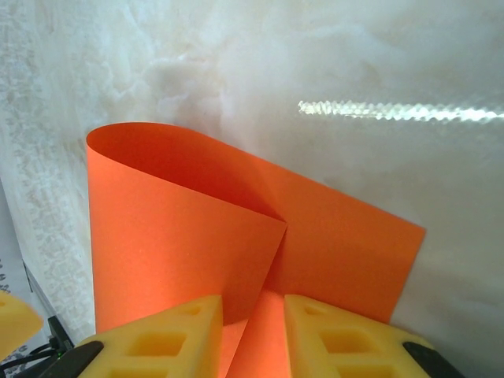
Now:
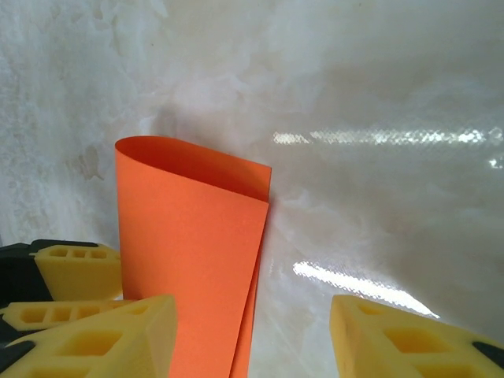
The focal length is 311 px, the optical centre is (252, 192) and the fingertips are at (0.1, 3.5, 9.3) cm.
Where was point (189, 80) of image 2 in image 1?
[255, 33]
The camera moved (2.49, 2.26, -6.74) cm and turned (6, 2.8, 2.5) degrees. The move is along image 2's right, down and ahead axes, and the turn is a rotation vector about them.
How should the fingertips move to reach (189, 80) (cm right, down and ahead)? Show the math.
Match in image 1: (255, 33)
Lens distortion: small
Without the rotation = (255, 33) rotated by (-6, -2.8, -2.5) degrees = (234, 72)
Shift in x = 234 - 189 = 45 px
Pixels from centre = 234 - 252 = -18 px
Depth = (focal length · move right - pixels from centre · move ahead) / shift = (311 · 2.49 - (-18) · (-6.74)) / 45 = (774.39 - 121.32) / 45 = 653.07 / 45 = 14.5 cm
Right of the camera = (x - centre x) · depth / focal length = (189 - 252) · 14.5 / 311 = -2.9 cm
Down from the camera = (y - centre y) · depth / focal length = (80 - 192) · 14.5 / 311 = -5.2 cm
From the fingertips = (right, down, depth) - fingertips = (-2.9, -5.2, 14.5) - (0.1, 3.5, 9.3) = (-3.0, -8.7, 5.2) cm
Between the fingers? no
